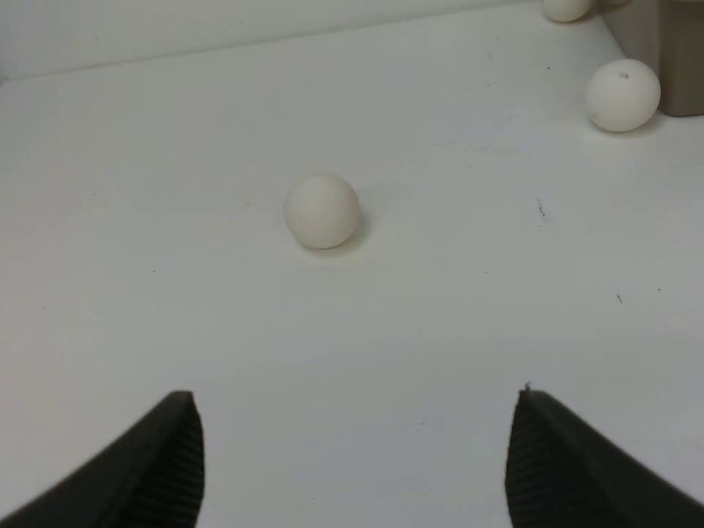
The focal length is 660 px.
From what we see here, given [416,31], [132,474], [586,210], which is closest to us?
[132,474]

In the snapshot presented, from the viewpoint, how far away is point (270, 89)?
1.602ft

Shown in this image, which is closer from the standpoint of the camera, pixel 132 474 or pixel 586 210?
pixel 132 474

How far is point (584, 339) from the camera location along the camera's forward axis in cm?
28.7

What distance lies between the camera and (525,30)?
50.2cm

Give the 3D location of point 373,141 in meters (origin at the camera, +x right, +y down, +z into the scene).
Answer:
(0.014, -0.078, 0.420)

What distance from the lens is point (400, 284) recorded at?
0.33 meters

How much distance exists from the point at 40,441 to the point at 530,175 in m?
0.28

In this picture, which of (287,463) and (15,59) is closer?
(287,463)

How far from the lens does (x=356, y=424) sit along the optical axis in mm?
270

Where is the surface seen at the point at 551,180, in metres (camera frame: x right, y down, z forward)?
(0.110, -0.046, 0.368)

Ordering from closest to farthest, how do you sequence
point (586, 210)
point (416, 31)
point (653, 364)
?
point (653, 364) < point (586, 210) < point (416, 31)

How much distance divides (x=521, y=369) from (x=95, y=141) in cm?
33.9

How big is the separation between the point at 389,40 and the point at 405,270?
25.8 cm

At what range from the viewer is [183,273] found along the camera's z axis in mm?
352

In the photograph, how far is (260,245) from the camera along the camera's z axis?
0.36m

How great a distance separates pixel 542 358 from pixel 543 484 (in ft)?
0.62

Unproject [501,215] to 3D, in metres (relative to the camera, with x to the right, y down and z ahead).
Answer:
(0.079, -0.026, 0.353)

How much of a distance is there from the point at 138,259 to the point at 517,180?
21.5cm

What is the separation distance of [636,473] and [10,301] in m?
0.35

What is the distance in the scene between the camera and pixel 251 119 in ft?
1.50

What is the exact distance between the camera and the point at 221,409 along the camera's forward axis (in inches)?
11.19

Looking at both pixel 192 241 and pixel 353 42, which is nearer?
pixel 192 241
